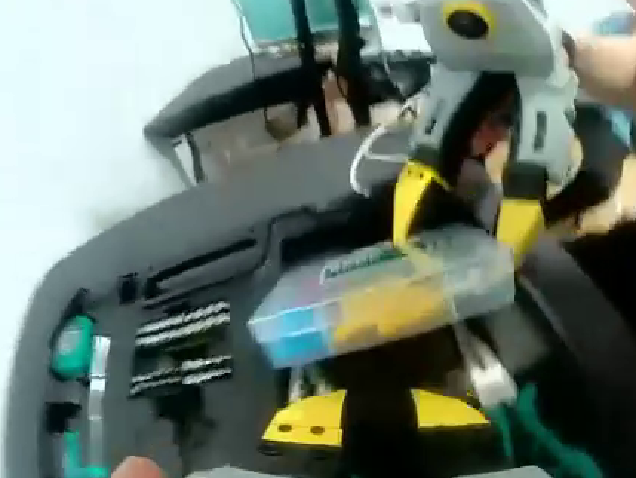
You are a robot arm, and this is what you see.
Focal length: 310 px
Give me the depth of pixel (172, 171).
111.0 centimeters
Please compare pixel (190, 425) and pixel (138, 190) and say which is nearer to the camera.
pixel (190, 425)
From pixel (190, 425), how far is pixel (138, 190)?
92.0 centimeters
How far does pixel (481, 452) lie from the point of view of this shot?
5.5 centimeters
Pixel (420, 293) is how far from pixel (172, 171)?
120.2 centimeters
